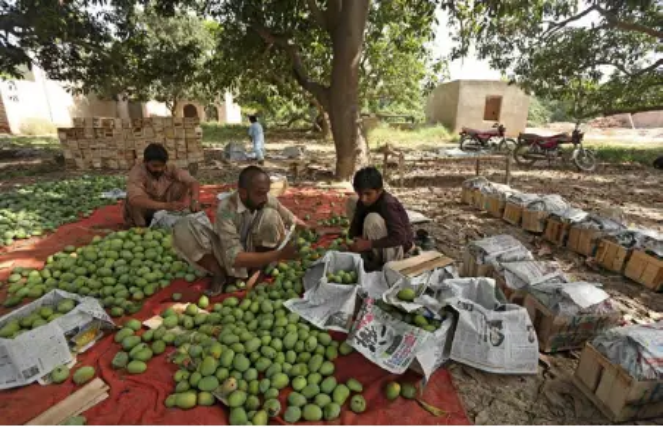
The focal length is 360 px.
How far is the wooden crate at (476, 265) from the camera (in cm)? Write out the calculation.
Edges: (460, 268), (493, 268)
Actual span ≈ 29.1 cm
Apparent span = 493 − 460 = 33 px
Depth = focal length × actual span ÷ apparent span = 360 × 29.1 ÷ 33 = 317.5 cm
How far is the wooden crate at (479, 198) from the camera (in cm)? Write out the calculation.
Edges: (479, 190), (478, 209)
Actual span ≈ 30.5 cm
Apparent span = √((479 − 478)² + (209 − 190)²) = 19 px
Depth = focal length × actual span ÷ apparent span = 360 × 30.5 ÷ 19 = 577.9 cm
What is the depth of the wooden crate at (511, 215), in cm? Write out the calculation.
Edges: (519, 203), (514, 225)
Actual span ≈ 30.6 cm
Apparent span = √((519 − 514)² + (225 − 203)²) = 23 px
Depth = focal length × actual span ÷ apparent span = 360 × 30.6 ÷ 23 = 479.0 cm
